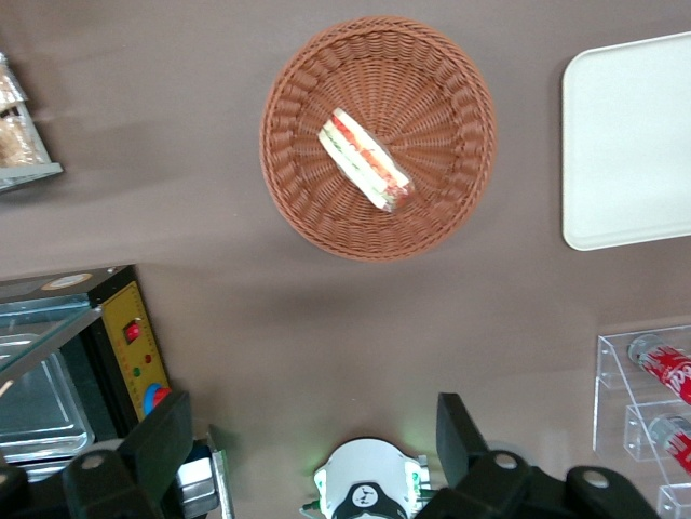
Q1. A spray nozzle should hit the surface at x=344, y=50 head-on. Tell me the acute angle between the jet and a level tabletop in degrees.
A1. 26

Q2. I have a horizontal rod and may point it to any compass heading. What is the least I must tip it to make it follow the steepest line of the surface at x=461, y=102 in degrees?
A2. 61

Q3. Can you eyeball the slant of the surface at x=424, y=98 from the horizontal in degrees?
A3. 4

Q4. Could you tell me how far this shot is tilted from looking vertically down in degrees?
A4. 18

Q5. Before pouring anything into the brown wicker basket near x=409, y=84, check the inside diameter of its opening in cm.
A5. 27.6

